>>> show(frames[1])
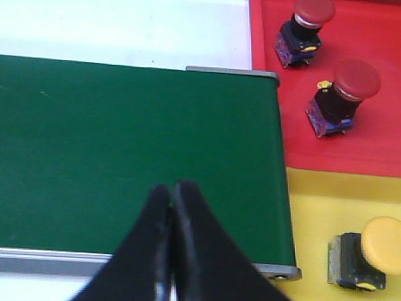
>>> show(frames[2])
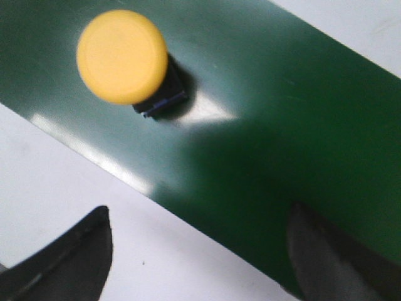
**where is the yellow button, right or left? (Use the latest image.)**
left

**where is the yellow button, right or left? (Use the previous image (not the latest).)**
right

